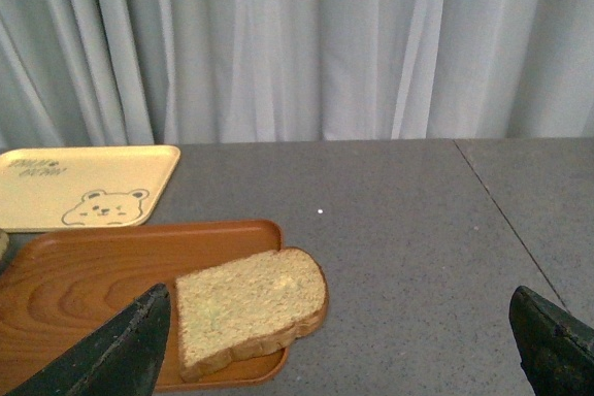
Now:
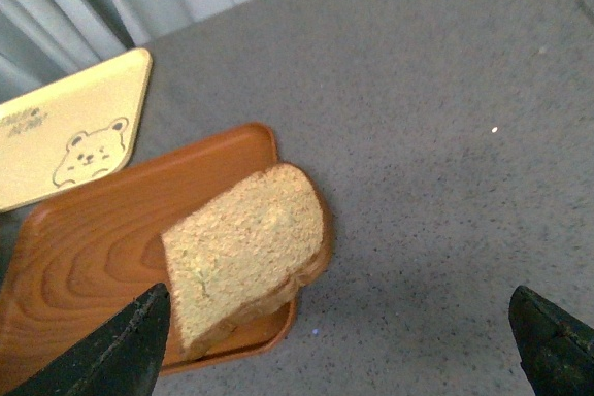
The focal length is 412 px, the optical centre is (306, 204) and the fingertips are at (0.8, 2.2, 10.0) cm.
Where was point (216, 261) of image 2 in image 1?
[227, 305]
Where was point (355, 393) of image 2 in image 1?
out of view
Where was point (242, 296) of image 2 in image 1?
[250, 332]
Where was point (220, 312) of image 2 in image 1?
[226, 342]
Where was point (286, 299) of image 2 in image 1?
[284, 343]
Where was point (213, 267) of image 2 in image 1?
[224, 309]
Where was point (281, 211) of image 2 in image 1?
[290, 279]
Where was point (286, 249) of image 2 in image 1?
[293, 305]
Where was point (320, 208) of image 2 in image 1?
[323, 282]
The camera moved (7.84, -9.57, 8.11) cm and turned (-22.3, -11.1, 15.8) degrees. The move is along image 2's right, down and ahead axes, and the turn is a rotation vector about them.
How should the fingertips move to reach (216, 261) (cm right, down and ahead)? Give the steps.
In image 1: (227, 305)
Lens distortion: small
Without the rotation = (227, 305) rotated by (22.3, 11.1, -15.8) degrees = (316, 150)
Parallax in y = 150 − 261 = -111 px
Pixels from centre = 150 − 204 = -54 px
Depth = (focal length × move down − pixels from centre × move ahead) ÷ parallax = (412 × (-9.57) − (-54) × 8.11) ÷ (-111) = (-3942.84 − (-437.94)) ÷ (-111) = -3504.9 ÷ (-111) = 31.6 cm
Right of the camera = (x − centre x) × depth ÷ focal length = (216 − 306) × 31.6 ÷ 412 = -6.9 cm
Down from the camera = (y − centre y) × depth ÷ focal length = (261 − 204) × 31.6 ÷ 412 = 4.4 cm
Offset = (right, down, depth) − fingertips = (-6.9, 4.4, 31.6) − (0.8, 2.2, 10.0) = (-7.7, 2.2, 21.6) cm
Is that point where the fingertips would close? no
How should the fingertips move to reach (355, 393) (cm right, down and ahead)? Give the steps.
In image 1: out of view, so can't triangulate
Estimated depth ≈ 25.8 cm
Right of the camera = (x − centre x) × depth ÷ focal length = (355 − 306) × 25.8 ÷ 412 = 3.1 cm
Down from the camera = (y − centre y) × depth ÷ focal length = (393 − 204) × 25.8 ÷ 412 = 11.8 cm
Offset = (right, down, depth) − fingertips = (3.1, 11.8, 25.8) − (0.8, 2.2, 10.0) = (2.3, 9.6, 15.8) cm
Is that point where the fingertips would close? no
